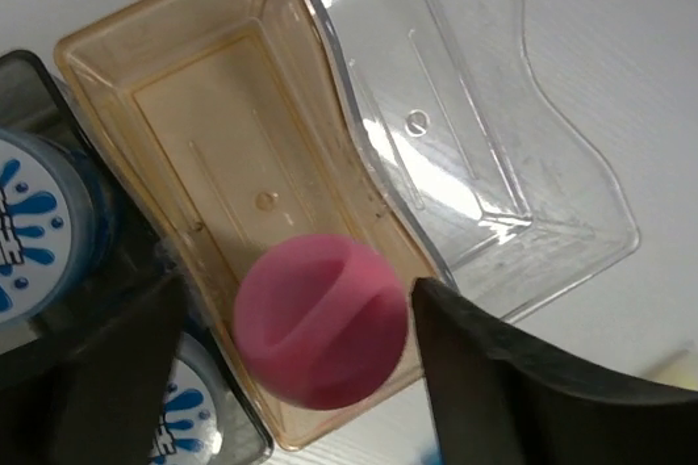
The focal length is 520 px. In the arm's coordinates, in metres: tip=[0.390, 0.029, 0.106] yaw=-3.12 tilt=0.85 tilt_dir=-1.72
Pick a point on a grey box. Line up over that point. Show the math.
Grey box: pixel (21, 92)
Going straight down, the gripper lands at: (265, 256)
Offset right in the picture ≈ -0.080 m
Offset up in the picture ≈ 0.059 m
Picture right, in the arm's axes = (cos(yaw), sin(yaw)) = (cos(-3.12), sin(-3.12)) = (-1.000, -0.022)
Picture up, in the arm's axes = (-sin(yaw), cos(yaw)) = (0.022, -1.000)
Move = offset right × picture right + offset up × picture up = -0.080 × (-1.000, -0.022) + 0.059 × (0.022, -1.000) = (0.081, -0.057) m
New position = tip + move = (0.390, 0.029) + (0.081, -0.057) = (0.471, -0.028) m
Distance to move = √(0.081² + (-0.057)²) = 0.099 m
Lined up to begin with (within 0.02 m)? 0.099 ≥ 0.02, so no
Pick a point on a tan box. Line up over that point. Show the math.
Tan box: pixel (218, 132)
Going straight down, the gripper lands at: (265, 256)
Offset right in the picture ≈ -0.020 m
Offset up in the picture ≈ 0.055 m
Picture right, in the arm's axes = (cos(yaw), sin(yaw)) = (cos(-3.12), sin(-3.12)) = (-1.000, -0.022)
Picture up, in the arm's axes = (-sin(yaw), cos(yaw)) = (0.022, -1.000)
Move = offset right × picture right + offset up × picture up = -0.020 × (-1.000, -0.022) + 0.055 × (0.022, -1.000) = (0.021, -0.055) m
New position = tip + move = (0.390, 0.029) + (0.021, -0.055) = (0.411, -0.026) m
Distance to move = √(0.021² + (-0.055)²) = 0.059 m
Lined up to begin with (within 0.02 m)? 0.059 ≥ 0.02, so no
